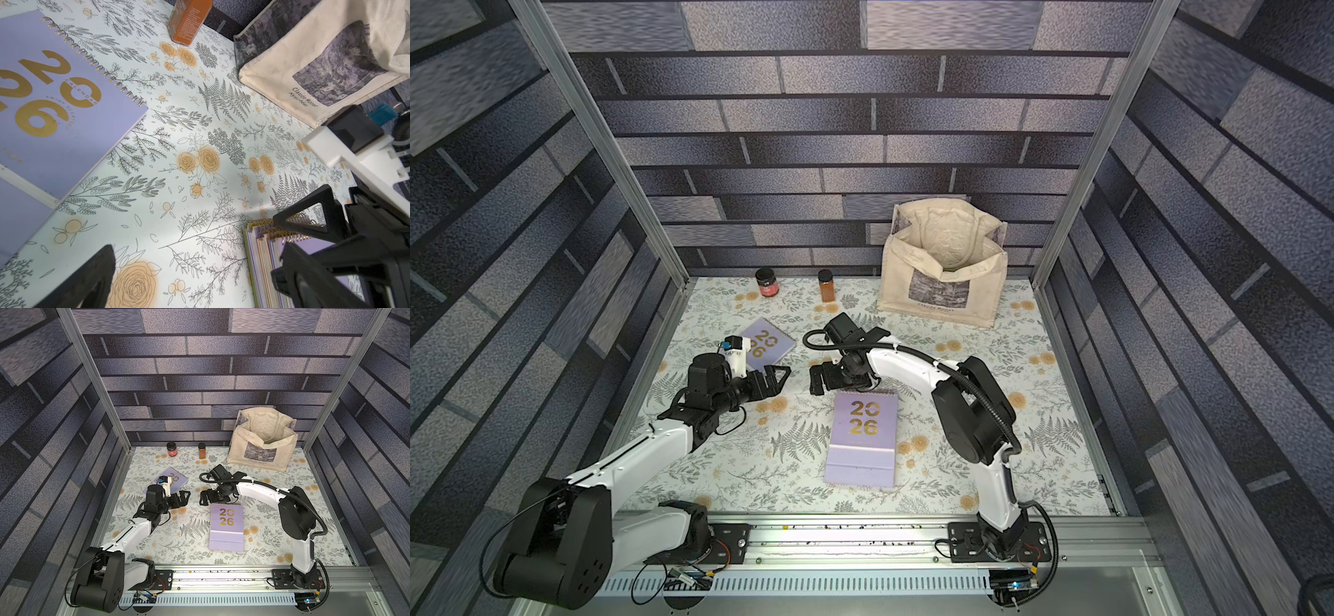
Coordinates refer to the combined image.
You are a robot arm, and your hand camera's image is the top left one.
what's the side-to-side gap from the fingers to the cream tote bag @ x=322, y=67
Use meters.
0.269 m to the right
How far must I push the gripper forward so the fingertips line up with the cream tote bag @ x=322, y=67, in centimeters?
Approximately 34.7 cm
